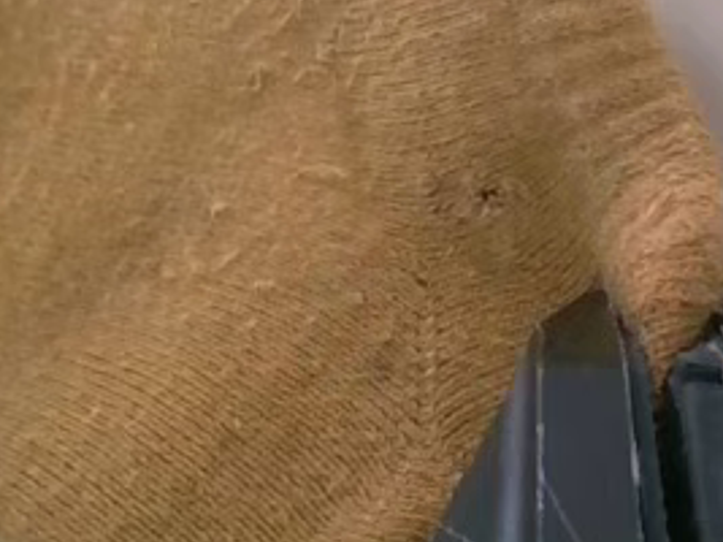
[request] Check whether the distance from the camera to the point at (475, 44) exceeds 200 millimeters.
(a) Yes (b) No
[reply] (b)
[request] Check whether the distance from the camera to the point at (656, 210) exceeds 60 millimeters.
(a) Yes (b) No
[reply] (a)
[request] Check whether the distance from the camera to the point at (77, 261) exceeds 300 millimeters.
(a) No (b) Yes
[reply] (a)
[request] Check whether the distance from the camera to the point at (339, 426) exceeds 40 millimeters.
(a) Yes (b) No
[reply] (a)
[request] Check whether the distance from the camera to the point at (39, 107) exceeds 90 millimeters.
(a) Yes (b) No
[reply] (a)
